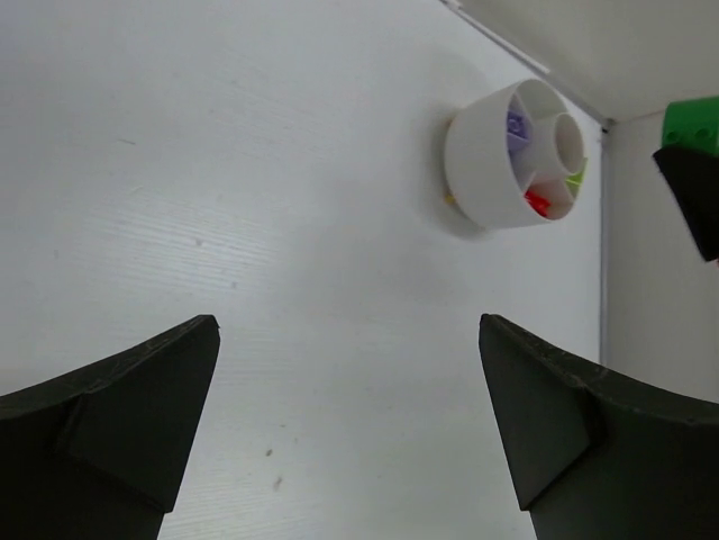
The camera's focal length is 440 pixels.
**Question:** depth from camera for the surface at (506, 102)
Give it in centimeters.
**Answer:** 41.4 cm

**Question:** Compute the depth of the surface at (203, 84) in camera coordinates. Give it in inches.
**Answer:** 13.1 in

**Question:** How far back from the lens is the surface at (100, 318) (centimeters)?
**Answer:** 28.3 cm

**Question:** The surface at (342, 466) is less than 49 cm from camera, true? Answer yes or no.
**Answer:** Yes

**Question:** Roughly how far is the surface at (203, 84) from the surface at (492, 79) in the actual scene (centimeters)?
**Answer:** 38.3 cm

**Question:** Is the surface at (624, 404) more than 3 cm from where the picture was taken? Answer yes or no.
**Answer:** Yes

